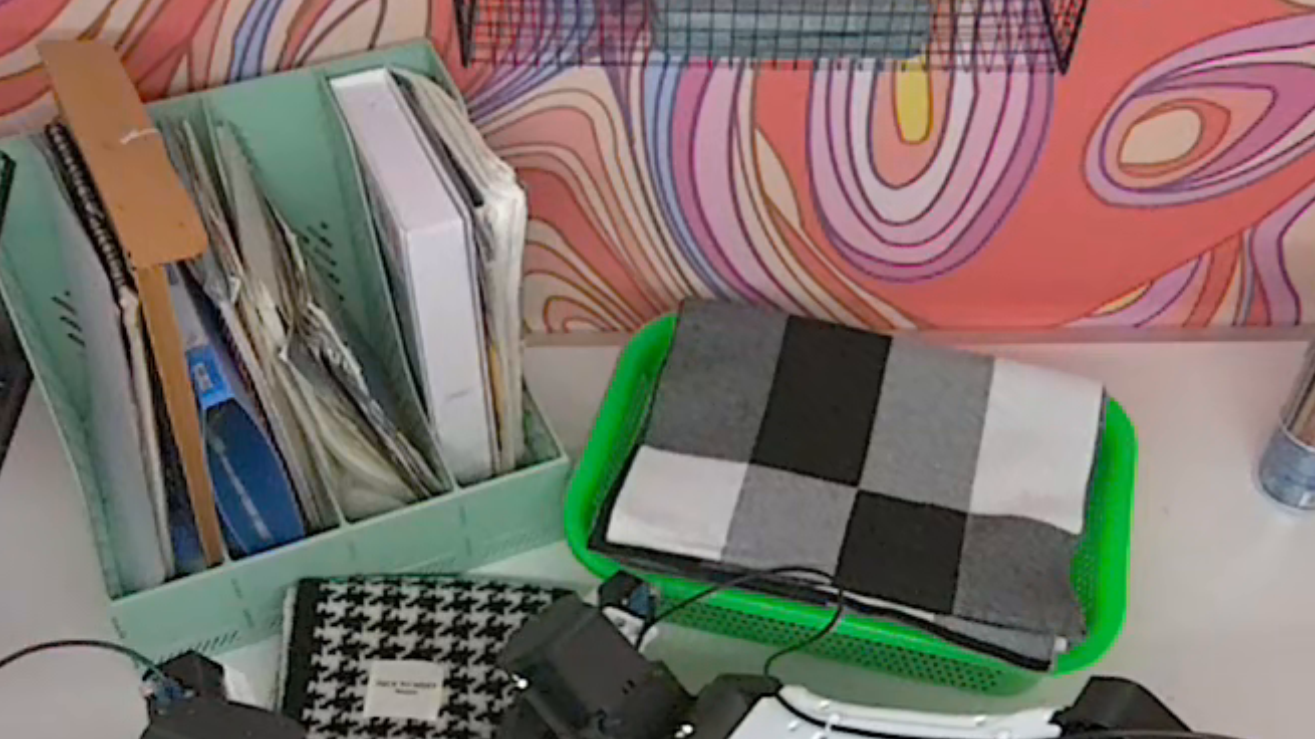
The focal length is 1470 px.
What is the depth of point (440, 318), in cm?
98.3
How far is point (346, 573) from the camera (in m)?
1.010
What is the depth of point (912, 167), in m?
1.144
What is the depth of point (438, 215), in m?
0.942
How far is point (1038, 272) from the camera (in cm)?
122.6
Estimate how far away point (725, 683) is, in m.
0.752
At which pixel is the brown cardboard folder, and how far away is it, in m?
(163, 235), 0.812 m
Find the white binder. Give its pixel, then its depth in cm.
(358, 460), 105.5 cm
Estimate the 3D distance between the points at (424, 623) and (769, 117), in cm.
45.7
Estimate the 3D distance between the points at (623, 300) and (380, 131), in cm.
31.5
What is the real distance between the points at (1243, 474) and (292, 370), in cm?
71.9
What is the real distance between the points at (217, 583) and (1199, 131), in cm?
79.5
